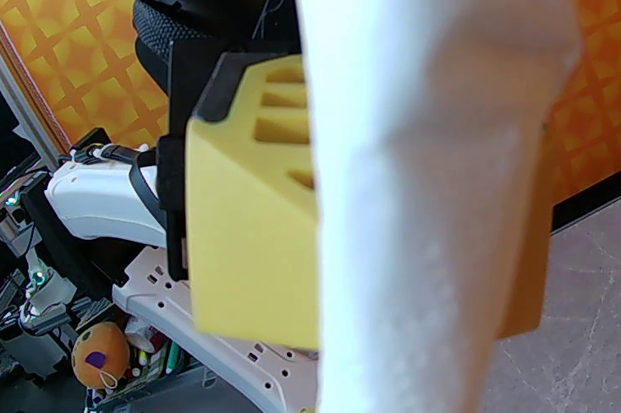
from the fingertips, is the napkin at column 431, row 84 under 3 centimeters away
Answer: No
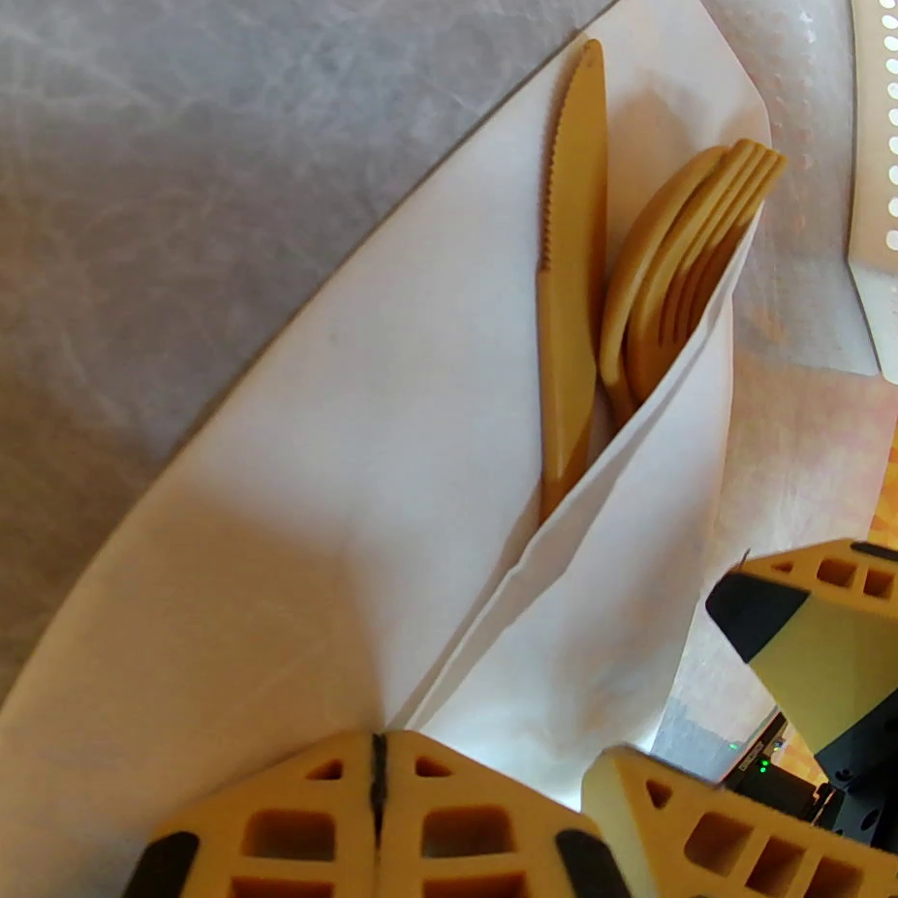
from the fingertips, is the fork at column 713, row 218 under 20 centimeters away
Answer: Yes
